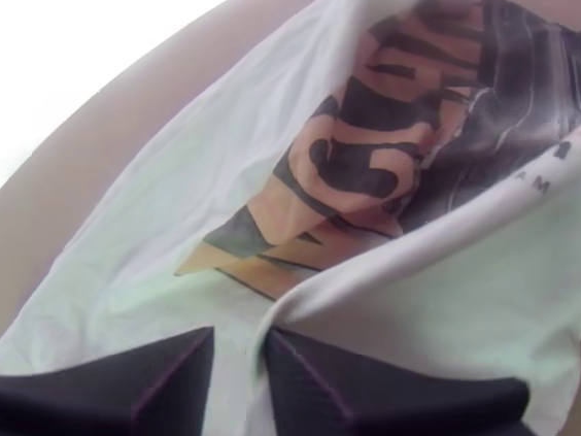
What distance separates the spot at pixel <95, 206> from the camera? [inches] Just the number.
9.3
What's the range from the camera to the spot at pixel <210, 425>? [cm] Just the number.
15.8
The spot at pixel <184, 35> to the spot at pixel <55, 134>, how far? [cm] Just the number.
16.1
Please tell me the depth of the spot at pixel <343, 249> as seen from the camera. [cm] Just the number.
17.7
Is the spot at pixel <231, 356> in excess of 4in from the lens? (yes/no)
yes
